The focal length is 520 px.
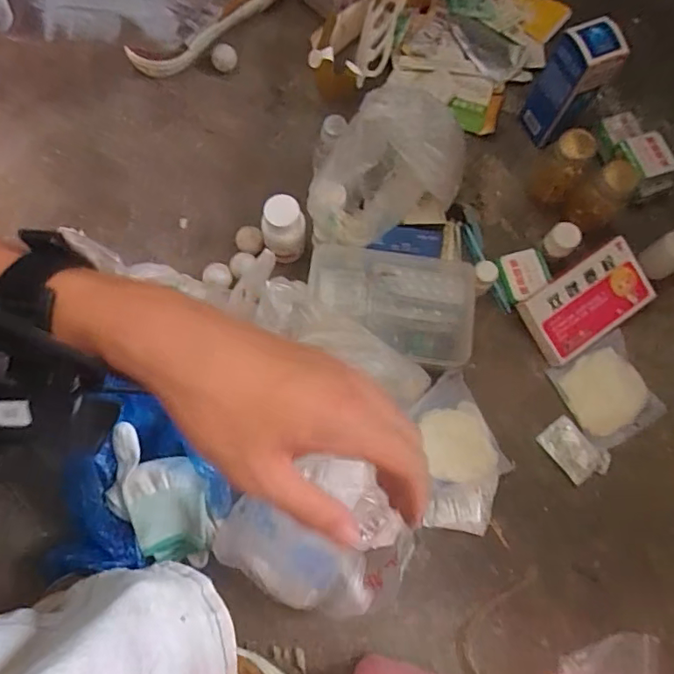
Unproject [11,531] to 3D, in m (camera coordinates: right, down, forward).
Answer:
(-0.318, 0.190, 0.509)

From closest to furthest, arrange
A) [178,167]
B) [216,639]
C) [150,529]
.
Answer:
1. [216,639]
2. [150,529]
3. [178,167]

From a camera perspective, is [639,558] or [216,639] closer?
[216,639]

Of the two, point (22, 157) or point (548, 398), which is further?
point (22, 157)

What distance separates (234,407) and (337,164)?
362 mm

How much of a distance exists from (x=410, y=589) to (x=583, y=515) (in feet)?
0.63

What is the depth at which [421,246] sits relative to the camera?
0.59 metres

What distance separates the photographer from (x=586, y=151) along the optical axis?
542 millimetres

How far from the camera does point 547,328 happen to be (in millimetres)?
555

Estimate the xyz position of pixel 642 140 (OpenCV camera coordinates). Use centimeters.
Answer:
(35.0, -22.5, 59.7)

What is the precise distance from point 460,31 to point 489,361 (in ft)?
1.42

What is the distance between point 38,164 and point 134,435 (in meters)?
0.37

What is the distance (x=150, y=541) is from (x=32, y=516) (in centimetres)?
13.9

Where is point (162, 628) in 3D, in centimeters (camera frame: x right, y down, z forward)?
(-11.5, 19.2, 34.3)

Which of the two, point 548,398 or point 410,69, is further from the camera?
point 410,69

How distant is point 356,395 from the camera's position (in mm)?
258

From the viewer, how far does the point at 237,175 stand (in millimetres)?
632

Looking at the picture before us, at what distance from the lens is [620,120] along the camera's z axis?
2.037 feet

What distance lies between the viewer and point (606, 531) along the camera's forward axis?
53.1 centimetres

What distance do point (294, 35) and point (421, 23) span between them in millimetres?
164

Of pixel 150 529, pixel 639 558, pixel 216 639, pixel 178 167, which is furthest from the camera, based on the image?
pixel 178 167

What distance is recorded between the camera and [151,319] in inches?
9.23

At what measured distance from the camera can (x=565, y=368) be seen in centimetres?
56.1
